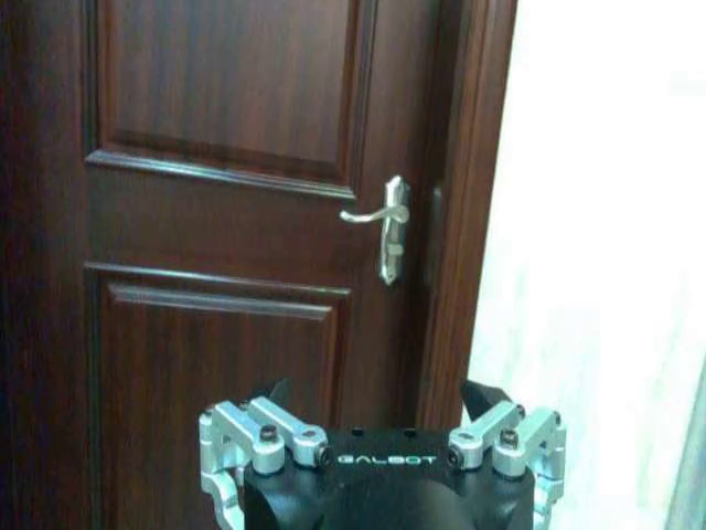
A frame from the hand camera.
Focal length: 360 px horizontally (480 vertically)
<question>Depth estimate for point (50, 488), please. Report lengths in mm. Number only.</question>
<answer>662</answer>
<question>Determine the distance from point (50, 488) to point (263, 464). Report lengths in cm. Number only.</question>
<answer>79.5</answer>
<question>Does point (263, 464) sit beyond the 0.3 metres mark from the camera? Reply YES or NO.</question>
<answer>NO</answer>
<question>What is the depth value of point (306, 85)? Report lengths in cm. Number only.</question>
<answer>61.7</answer>
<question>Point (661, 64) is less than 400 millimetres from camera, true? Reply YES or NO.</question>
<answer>NO</answer>
